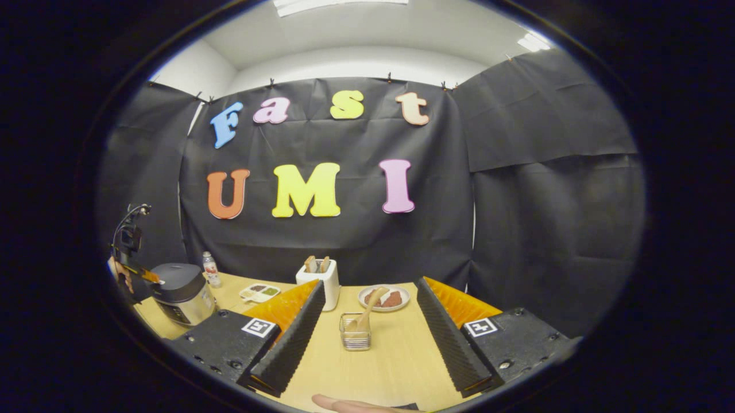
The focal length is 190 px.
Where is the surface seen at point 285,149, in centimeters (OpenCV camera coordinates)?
(-45.6, -38.0, 88.0)

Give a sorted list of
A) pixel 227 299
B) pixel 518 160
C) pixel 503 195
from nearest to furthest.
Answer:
pixel 227 299
pixel 518 160
pixel 503 195

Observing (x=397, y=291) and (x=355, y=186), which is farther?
(x=355, y=186)

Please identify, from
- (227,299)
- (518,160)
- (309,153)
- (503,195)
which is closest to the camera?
(227,299)

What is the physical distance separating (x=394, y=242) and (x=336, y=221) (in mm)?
308

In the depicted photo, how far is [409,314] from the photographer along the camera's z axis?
1.672 ft

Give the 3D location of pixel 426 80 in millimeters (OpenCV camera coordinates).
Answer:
(427, -1094, 975)

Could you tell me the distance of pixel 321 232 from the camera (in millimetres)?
866

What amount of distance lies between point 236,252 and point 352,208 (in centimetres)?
70.1

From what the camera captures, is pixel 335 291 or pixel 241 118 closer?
pixel 335 291

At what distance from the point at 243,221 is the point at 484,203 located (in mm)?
1268

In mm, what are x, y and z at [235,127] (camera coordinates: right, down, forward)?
(-831, -584, 798)

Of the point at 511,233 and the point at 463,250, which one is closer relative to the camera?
the point at 511,233

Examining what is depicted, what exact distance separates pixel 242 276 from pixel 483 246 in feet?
4.335

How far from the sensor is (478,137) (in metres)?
0.830

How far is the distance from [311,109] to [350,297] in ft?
3.711

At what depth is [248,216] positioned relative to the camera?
2.660 feet

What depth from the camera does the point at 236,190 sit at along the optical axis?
79.6 cm

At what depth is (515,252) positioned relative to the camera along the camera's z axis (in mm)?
618

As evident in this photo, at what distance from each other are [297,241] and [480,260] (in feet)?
3.156

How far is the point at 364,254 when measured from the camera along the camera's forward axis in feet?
2.865

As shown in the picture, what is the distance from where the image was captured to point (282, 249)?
2.737 ft

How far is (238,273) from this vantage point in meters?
0.772
